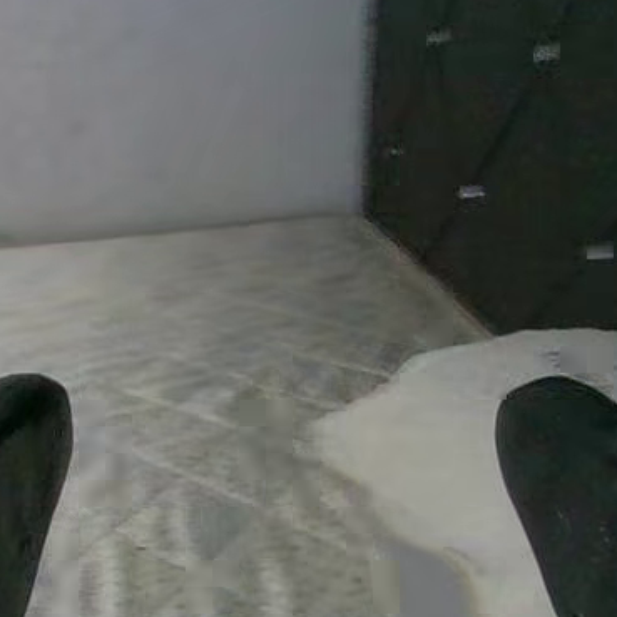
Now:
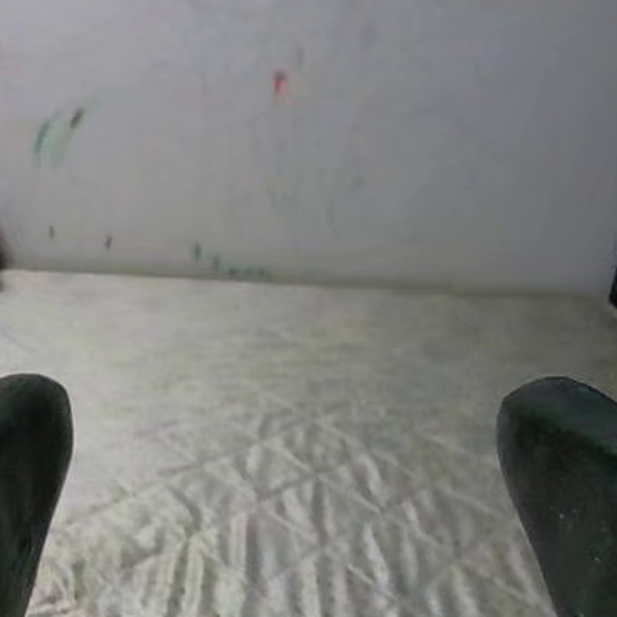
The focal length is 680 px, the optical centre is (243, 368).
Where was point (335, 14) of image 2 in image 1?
out of view
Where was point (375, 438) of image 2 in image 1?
hidden
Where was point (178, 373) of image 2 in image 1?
out of view
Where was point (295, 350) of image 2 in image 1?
[5, 319]
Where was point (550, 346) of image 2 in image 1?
[288, 271]
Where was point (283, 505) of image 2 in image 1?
out of view
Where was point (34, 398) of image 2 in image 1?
on the gripper
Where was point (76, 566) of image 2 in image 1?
out of view
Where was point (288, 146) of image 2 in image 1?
out of view
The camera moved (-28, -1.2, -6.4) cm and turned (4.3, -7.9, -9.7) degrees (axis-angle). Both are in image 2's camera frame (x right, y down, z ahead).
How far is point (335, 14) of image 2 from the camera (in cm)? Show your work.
Same point in image 1: out of view, so can't triangulate
Estimated depth ≈ 117.6 cm
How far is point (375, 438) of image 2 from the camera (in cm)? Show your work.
Same point in image 1: hidden, so can't triangulate
Estimated depth ≈ 86.7 cm
